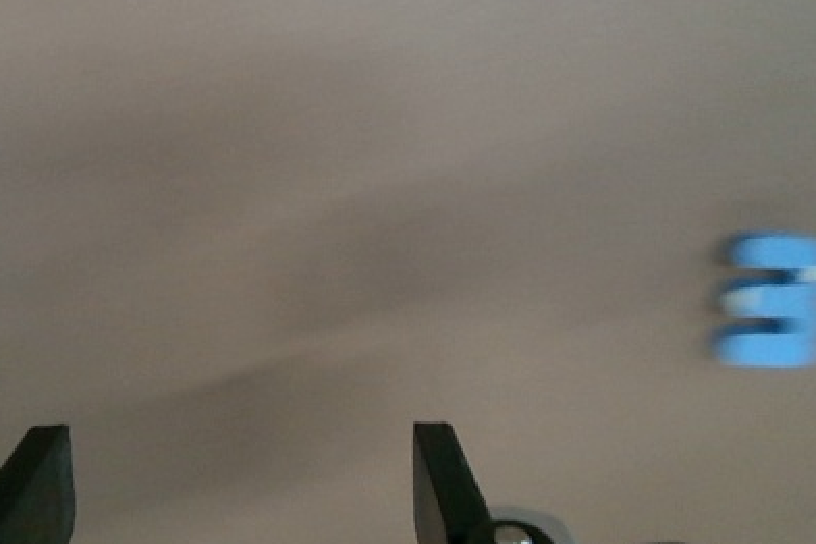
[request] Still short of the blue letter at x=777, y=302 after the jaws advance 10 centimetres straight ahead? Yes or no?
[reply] No
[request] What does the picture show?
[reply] Two dark gripper fingers reach in from the bottom over a plain greyish-beige surface, with a blue three-pronged, letter-like object at the right edge.
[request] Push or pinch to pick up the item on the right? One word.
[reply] Pinch
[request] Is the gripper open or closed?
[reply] The gripper is open, with a wide gap between its fingers.
